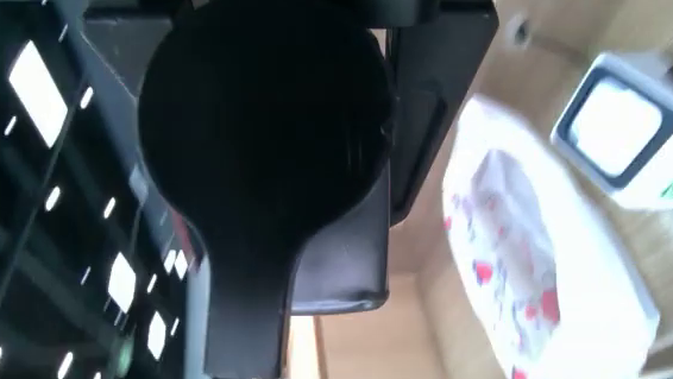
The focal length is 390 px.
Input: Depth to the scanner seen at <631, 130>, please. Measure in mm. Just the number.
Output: 289
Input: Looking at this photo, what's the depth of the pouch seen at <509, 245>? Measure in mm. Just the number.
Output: 527
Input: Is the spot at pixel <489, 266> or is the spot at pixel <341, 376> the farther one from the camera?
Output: spot at pixel <341, 376>
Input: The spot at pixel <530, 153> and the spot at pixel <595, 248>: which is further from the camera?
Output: spot at pixel <530, 153>
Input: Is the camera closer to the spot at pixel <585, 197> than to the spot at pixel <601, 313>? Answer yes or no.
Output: no
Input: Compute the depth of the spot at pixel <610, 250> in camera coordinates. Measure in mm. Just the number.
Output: 367
